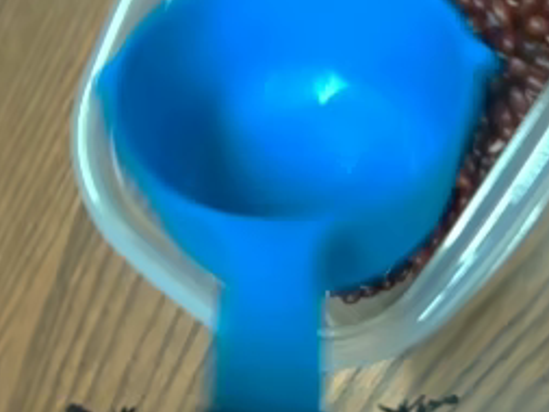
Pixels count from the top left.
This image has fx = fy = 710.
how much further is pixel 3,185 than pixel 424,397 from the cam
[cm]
6.0cm
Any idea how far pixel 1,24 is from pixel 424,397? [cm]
22.4cm
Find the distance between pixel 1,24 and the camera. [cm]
29.3cm
